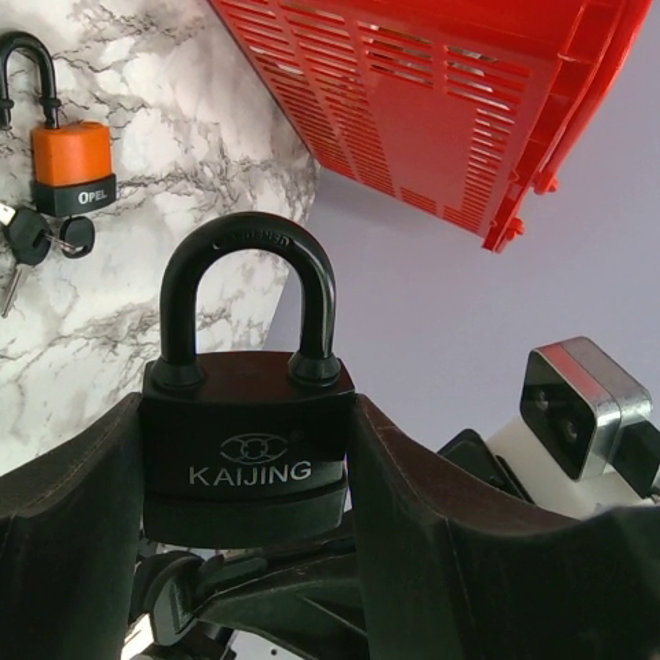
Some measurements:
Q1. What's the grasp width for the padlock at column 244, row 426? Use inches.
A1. About 2.0 in

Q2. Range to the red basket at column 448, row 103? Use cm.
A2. About 31.9 cm

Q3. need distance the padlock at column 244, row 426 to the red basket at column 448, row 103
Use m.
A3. About 0.273 m

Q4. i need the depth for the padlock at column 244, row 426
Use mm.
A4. About 127 mm

